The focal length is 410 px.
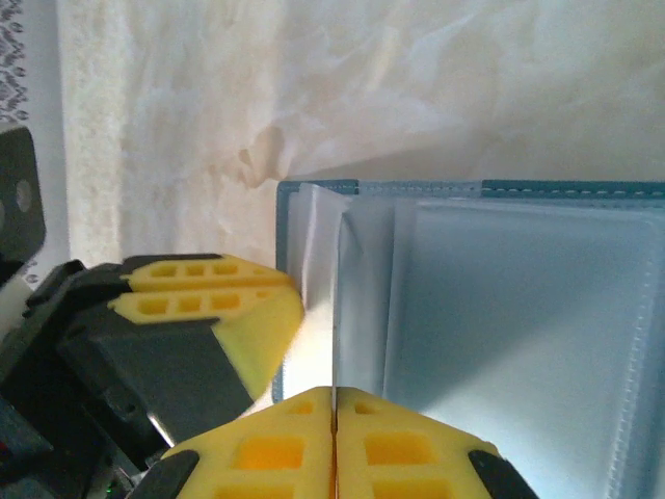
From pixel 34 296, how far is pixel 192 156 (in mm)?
127

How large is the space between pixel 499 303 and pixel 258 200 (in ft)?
0.430

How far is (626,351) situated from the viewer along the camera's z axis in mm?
79

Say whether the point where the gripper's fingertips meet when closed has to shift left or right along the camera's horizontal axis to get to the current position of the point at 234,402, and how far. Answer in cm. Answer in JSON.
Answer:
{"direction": "left", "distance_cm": 3.4}

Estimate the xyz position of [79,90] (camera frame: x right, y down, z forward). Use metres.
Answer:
(-0.297, -0.191, 0.475)

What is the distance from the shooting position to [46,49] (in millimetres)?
591

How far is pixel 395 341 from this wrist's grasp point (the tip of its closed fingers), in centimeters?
3.8

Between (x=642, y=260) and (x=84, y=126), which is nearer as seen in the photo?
(x=642, y=260)

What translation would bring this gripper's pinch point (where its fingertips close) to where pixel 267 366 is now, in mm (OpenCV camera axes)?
(-23, 4, 49)

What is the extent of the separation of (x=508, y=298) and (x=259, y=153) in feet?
0.451

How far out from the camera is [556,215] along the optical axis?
3.42 inches

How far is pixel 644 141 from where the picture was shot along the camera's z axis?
8.4 cm

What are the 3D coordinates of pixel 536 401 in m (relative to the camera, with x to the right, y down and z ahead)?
(0.047, 0.034, 0.093)

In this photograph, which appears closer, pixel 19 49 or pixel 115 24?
pixel 115 24

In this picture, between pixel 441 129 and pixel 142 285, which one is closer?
pixel 441 129

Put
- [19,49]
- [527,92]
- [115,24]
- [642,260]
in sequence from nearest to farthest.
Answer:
[642,260] → [527,92] → [115,24] → [19,49]

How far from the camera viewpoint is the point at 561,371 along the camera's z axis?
8.8 centimetres

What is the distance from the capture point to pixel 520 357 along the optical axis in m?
0.094

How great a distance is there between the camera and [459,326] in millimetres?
106

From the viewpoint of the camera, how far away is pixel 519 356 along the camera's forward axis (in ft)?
0.310

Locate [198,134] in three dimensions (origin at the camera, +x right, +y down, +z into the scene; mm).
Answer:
(-79, -71, 241)

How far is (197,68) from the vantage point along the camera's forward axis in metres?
0.238

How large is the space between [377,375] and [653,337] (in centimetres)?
7.5

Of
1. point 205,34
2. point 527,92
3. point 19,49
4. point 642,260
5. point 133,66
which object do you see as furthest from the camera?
point 19,49

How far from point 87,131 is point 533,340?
512mm

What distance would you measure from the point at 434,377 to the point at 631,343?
0.050m

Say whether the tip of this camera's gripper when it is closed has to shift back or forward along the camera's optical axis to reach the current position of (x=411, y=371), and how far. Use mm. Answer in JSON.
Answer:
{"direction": "forward", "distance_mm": 28}
